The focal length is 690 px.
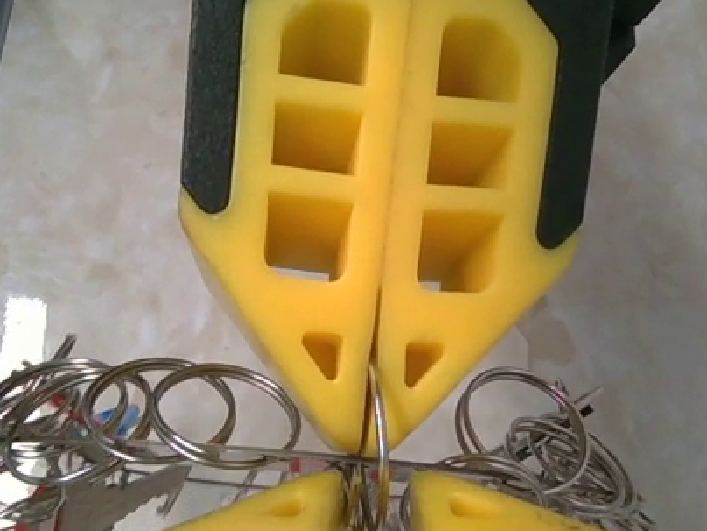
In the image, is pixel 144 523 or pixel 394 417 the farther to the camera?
pixel 144 523

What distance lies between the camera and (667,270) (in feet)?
1.19

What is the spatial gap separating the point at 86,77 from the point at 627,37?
0.33m

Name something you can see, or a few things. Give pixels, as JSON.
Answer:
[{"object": "thin grey steel-wire keyring", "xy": [377, 419]}]

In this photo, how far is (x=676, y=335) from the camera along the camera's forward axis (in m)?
0.35

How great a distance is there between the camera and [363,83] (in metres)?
0.08

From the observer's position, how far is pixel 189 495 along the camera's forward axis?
288mm

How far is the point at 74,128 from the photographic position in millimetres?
368

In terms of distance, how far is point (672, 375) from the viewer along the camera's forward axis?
1.101 ft

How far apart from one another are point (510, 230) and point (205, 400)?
0.24 m

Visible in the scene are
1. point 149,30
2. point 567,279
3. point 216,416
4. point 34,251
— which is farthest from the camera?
point 149,30

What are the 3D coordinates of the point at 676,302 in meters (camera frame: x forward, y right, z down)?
(0.355, 0.169, 0.019)

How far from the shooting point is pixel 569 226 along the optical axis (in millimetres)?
86

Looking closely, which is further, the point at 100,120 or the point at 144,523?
the point at 100,120

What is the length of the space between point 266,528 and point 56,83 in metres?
0.37

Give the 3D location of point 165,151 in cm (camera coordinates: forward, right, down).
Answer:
(36.6, -9.9, -6.0)

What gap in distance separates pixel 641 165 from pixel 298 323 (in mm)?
364

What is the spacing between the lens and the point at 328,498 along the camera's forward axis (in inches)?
3.21
